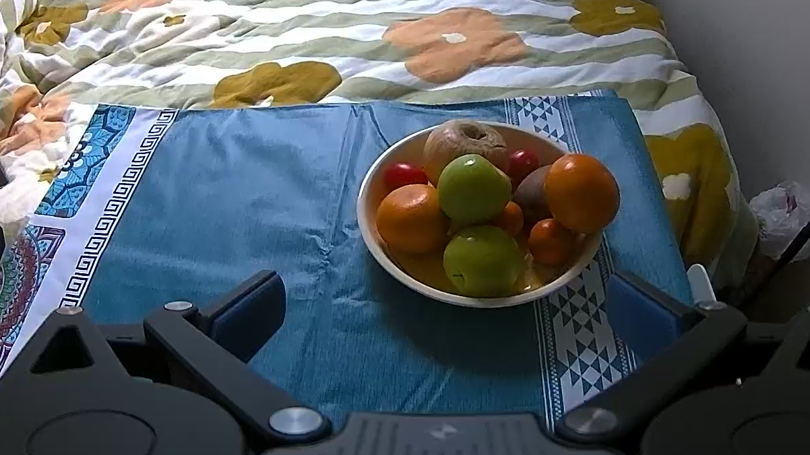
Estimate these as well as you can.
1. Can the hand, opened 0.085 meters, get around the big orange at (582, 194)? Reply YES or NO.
YES.
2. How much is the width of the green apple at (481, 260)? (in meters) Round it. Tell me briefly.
It's about 0.06 meters across.
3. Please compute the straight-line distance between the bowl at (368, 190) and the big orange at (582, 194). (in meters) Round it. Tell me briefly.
About 0.17 meters apart.
